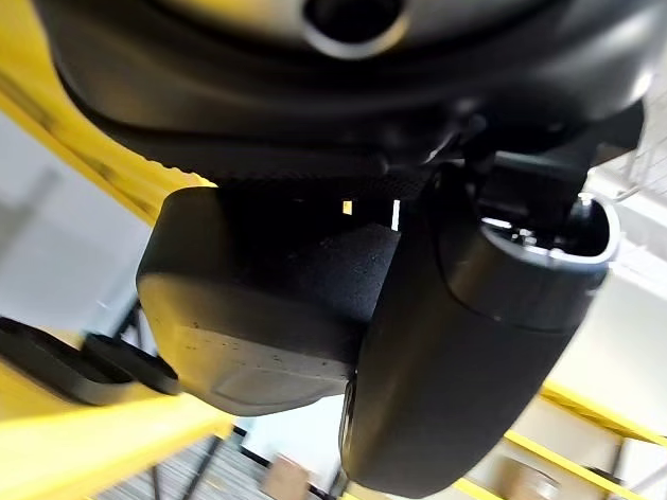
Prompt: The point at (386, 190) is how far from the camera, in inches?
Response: 3.0 inches

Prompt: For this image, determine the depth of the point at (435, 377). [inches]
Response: 2.5 inches

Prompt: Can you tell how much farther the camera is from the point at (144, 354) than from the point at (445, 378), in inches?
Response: 26.4 inches

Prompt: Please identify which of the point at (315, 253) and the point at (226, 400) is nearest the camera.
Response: The point at (315, 253)

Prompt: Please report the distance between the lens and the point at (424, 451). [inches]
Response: 3.1 inches

